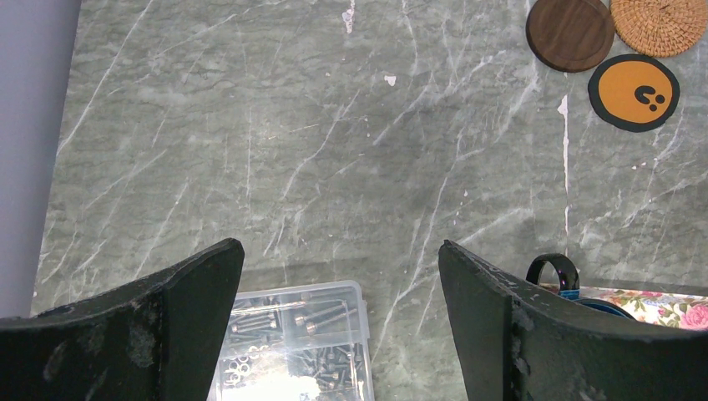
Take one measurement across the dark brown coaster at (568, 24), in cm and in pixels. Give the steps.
Actual size ≈ 9.0 cm
Edges: (527, 35), (613, 35)
Size in pixels = 613 - 527 = 86 px
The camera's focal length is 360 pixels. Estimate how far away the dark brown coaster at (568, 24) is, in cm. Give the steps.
Depth = focal length × actual size / size in pixels = 360 × 9.0 / 86 = 37.7 cm
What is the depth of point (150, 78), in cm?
36.0
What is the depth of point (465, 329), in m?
0.11
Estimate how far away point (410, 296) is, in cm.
34.0
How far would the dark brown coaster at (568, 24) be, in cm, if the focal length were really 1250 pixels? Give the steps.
Depth = focal length × actual size / size in pixels = 1250 × 9.0 / 86 = 130.8 cm
